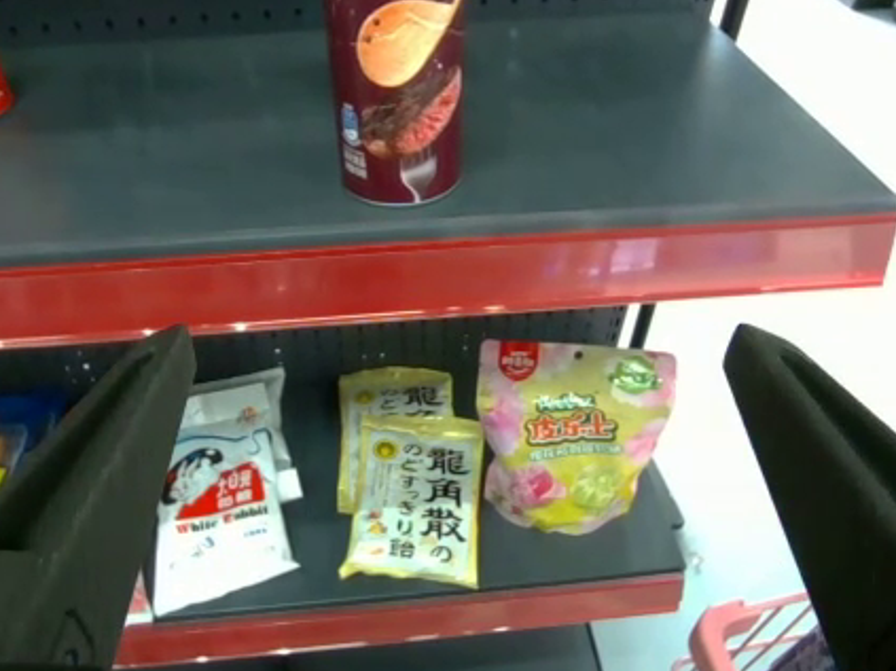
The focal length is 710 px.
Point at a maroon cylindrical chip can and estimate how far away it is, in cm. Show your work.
Location: (399, 87)
Edge pixels: (335, 98), (460, 98)
Apparent size = 460 - 335 = 125 px
Actual size ≈ 6.1 cm
Depth = focal length · actual size / apparent size = 710 · 6.1 / 125 = 34.6 cm
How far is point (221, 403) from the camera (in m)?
0.774
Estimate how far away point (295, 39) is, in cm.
56.9
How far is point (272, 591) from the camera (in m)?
0.682
